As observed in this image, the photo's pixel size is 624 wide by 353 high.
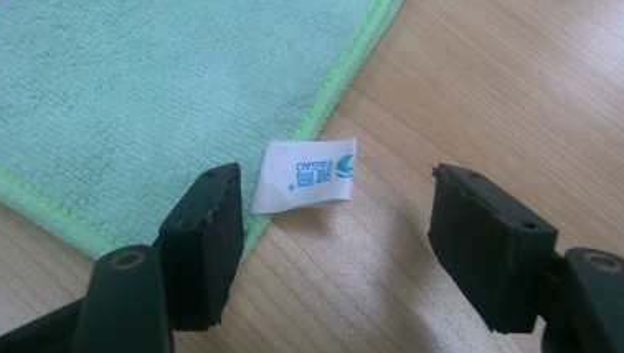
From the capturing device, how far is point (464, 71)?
0.466ft

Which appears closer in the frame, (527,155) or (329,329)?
(329,329)

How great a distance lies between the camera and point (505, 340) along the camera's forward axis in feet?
0.349

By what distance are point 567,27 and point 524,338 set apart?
5.20 inches

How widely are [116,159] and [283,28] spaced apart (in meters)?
0.078

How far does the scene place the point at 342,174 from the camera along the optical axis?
110 millimetres

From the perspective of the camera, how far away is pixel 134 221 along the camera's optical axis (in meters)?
0.101

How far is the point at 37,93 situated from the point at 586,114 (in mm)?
201

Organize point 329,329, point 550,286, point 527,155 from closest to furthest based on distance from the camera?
point 550,286 → point 329,329 → point 527,155

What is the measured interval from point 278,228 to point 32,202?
0.075 metres

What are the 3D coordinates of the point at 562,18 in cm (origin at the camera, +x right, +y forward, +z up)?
(11.0, 15.7, 6.9)

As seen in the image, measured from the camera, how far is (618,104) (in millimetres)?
141

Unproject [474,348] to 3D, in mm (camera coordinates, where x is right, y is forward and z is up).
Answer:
(47, 105, -50)

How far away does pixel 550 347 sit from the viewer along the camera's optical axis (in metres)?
0.065

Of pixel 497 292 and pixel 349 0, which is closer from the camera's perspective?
pixel 497 292

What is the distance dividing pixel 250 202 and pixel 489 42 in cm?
11.9

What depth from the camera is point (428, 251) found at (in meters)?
0.114

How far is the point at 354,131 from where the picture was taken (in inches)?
5.05

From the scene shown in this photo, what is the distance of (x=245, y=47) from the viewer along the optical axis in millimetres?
135

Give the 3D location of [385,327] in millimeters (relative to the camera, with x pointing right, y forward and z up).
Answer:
(21, 105, -44)

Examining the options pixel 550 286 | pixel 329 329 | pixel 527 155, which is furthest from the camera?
pixel 527 155

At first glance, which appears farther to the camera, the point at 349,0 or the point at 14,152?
the point at 349,0

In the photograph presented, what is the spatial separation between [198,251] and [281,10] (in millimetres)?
111
